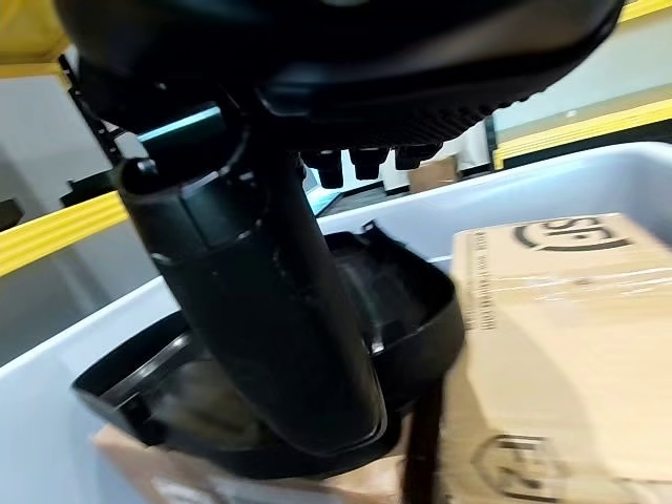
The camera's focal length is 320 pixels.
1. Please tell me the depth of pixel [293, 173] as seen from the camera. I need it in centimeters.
6.2 cm
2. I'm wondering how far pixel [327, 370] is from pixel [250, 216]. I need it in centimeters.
3.8 cm
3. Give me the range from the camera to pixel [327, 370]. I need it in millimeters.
71 mm
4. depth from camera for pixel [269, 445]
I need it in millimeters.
125 mm
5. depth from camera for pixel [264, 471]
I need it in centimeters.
13.1 cm
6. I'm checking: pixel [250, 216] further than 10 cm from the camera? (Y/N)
N
